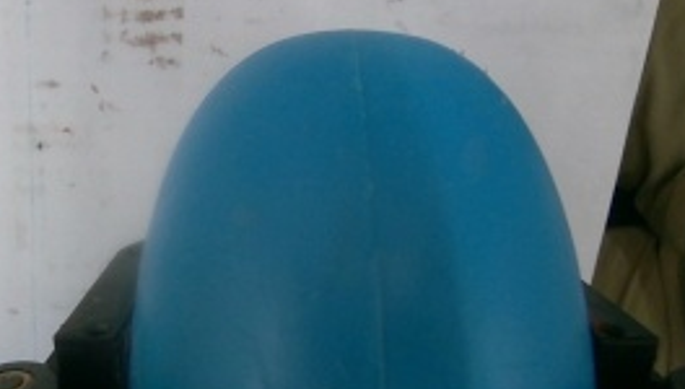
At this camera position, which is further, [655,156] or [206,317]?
[655,156]

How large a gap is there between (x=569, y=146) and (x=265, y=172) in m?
0.26

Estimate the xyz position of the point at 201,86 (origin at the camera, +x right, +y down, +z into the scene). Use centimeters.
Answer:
(-7.2, -5.4, 28.2)

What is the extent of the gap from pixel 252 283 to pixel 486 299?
28 millimetres

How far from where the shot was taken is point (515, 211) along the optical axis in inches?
3.07

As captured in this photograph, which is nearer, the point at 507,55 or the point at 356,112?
the point at 356,112

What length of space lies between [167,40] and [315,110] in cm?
22.6

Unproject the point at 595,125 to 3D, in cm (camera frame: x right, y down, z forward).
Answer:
(12.6, -3.4, 30.4)

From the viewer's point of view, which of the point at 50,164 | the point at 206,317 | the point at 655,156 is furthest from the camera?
the point at 655,156

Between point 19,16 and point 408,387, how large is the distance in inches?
11.30

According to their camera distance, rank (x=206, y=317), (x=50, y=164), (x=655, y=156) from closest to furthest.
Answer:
(x=206, y=317)
(x=50, y=164)
(x=655, y=156)

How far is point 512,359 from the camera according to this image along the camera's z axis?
6.8 centimetres

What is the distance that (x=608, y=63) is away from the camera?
0.989 ft

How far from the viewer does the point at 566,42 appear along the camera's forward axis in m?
0.30

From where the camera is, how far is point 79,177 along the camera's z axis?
0.28 m

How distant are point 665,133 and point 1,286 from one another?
446 millimetres

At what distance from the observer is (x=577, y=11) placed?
0.975 feet

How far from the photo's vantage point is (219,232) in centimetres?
7.1

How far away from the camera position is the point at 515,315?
0.231 feet

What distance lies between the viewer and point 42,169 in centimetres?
28.0

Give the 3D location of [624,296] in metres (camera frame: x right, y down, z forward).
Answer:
(0.222, 0.083, 0.472)

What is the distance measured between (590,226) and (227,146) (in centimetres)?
27.7
